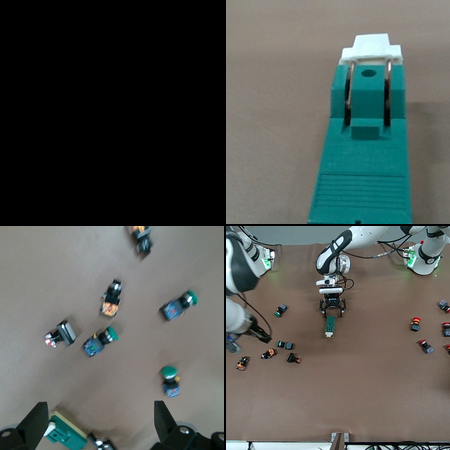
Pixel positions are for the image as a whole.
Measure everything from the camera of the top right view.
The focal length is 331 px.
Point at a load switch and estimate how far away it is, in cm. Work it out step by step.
Position in the image: (365, 163)
Edges: (322, 148), (407, 148)
Apparent size = 407 - 322 = 85 px
True size ≈ 4.3 cm
Depth = focal length · true size / apparent size = 331 · 4.3 / 85 = 16.7 cm
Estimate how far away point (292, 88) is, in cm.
27.1
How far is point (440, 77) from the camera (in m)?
0.28
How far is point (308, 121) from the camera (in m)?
0.24
